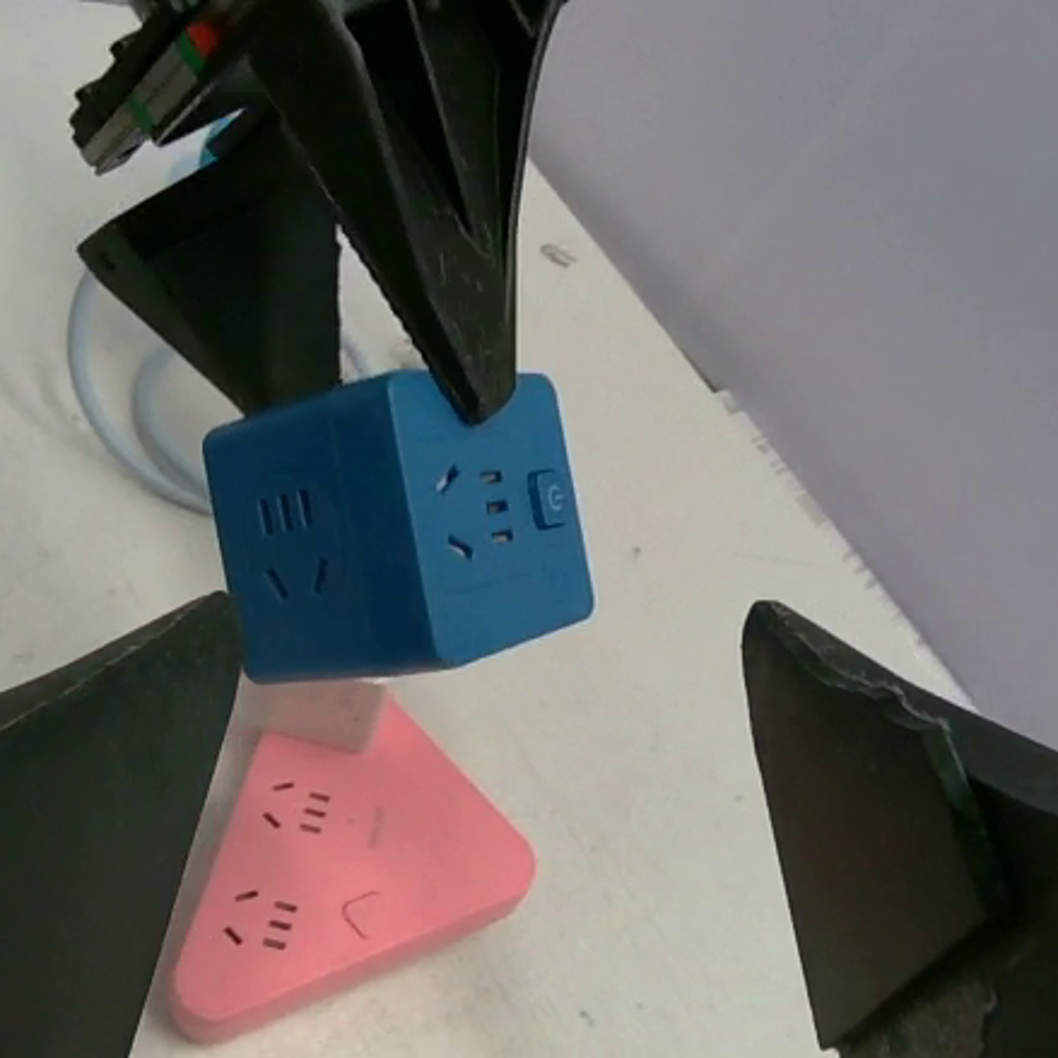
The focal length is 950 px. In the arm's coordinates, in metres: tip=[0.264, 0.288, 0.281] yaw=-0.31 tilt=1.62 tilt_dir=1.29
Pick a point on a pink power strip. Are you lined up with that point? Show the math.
Pink power strip: at (360, 863)
Spot straight below the gripper: (202, 997)
Gap right in the picture ≈ 0.044 m
Gap up in the picture ≈ 0.049 m
Picture right, in the arm's axes = (cos(yaw), sin(yaw)) = (cos(-0.31), sin(-0.31)) = (0.952, -0.305)
Picture up, in the arm's axes = (-sin(yaw), cos(yaw)) = (0.305, 0.952)
Move = gap right · picture right + gap up · picture up = 0.044 · (0.952, -0.305) + 0.049 · (0.305, 0.952) = (0.057, 0.033) m
New position = tip + move = (0.264, 0.288) + (0.057, 0.033) = (0.321, 0.321) m
Distance to move = √(0.057² + 0.033²) = 0.066 m
Lined up (within 0.02 m)? 0.066 ≥ 0.02, so no
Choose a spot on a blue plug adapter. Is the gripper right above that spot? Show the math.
Blue plug adapter: at (396, 538)
Spot straight below the gripper: (202, 997)
Gap right in the picture ≈ -0.011 m, ignoring height (the point only appears right of the landing spot because of the viewpoint)
Gap up in the picture ≈ 0.029 m
Picture right, in the arm's axes = (cos(yaw), sin(yaw)) = (cos(-0.31), sin(-0.31)) = (0.952, -0.305)
Picture up, in the arm's axes = (-sin(yaw), cos(yaw)) = (0.305, 0.952)
Move = gap right · picture right + gap up · picture up = -0.011 · (0.952, -0.305) + 0.029 · (0.305, 0.952) = (-0.002, 0.031) m
New position = tip + move = (0.264, 0.288) + (-0.002, 0.031) = (0.262, 0.319) m
Distance to move = √((-0.002)² + 0.031²) = 0.031 m
Lined up (within 0.02 m)? 0.031 ≥ 0.02, so no
